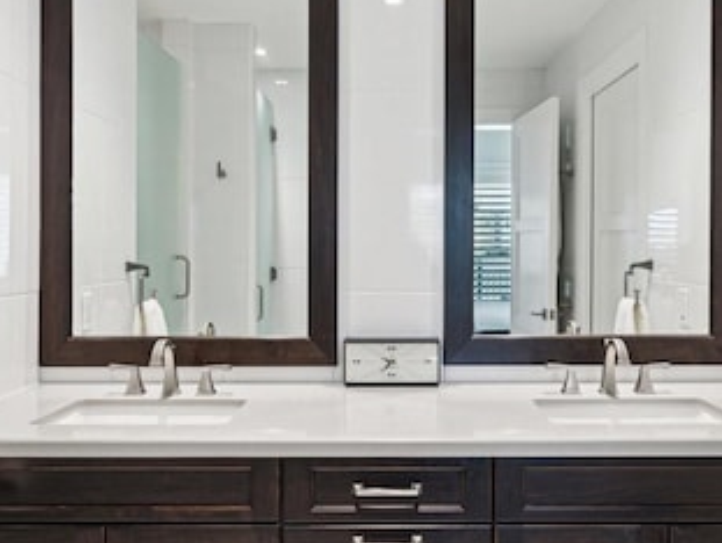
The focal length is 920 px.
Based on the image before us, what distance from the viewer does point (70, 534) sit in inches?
71.9

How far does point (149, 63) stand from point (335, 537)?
134 centimetres

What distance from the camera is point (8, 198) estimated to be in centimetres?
228

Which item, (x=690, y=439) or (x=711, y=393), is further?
(x=711, y=393)

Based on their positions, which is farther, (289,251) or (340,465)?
(289,251)

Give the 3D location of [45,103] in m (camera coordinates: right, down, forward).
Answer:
(-0.83, -0.44, 2.45)

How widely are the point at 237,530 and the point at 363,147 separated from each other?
1.06 m

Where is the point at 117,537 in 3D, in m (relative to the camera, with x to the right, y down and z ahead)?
(-0.48, 0.52, 1.82)

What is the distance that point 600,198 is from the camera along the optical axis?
236 cm

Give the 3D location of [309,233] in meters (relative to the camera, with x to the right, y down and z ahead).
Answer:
(-0.13, -0.10, 2.43)

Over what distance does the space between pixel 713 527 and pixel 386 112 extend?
4.22 feet

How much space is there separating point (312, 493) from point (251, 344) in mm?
690

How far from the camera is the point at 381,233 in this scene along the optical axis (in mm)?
2421

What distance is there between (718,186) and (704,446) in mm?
889

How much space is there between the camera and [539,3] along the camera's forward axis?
7.80ft

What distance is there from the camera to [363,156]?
2.42m

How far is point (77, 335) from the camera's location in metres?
2.46

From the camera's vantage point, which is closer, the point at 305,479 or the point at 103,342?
the point at 305,479

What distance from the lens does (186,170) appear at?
244 centimetres

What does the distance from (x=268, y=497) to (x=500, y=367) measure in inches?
33.1

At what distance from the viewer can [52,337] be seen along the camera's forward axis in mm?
2454
